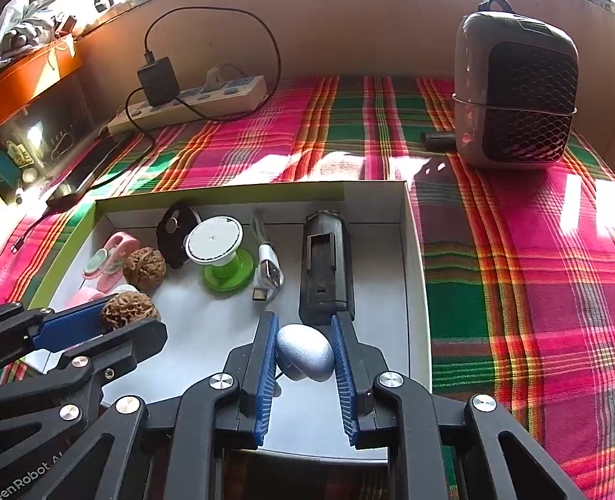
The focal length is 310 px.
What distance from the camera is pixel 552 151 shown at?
0.19m

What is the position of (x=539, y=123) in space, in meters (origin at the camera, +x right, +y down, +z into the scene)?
(0.179, -0.095, 0.172)

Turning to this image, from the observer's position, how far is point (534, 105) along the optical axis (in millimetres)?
163

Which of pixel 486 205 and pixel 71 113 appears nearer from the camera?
pixel 486 205

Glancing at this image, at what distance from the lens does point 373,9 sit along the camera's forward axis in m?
0.32

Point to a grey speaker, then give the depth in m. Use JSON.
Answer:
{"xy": [513, 89], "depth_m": 0.160}

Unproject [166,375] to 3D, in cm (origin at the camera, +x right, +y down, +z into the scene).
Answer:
(-7.6, 6.9, 14.6)

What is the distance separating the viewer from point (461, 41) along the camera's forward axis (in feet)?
0.54

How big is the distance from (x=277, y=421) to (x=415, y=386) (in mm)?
79

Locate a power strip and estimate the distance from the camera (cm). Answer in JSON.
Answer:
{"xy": [202, 101], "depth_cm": 34.9}

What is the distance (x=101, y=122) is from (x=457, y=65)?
63.0 centimetres

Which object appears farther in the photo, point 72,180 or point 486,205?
point 72,180

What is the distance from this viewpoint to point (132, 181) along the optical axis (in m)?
0.28

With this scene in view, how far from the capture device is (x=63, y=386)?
0.241 ft

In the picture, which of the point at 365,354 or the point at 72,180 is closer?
the point at 365,354

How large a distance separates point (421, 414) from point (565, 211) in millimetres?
226

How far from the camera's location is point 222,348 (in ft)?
0.51

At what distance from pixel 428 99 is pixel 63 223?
17.82 inches

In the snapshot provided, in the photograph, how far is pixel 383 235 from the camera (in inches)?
7.42
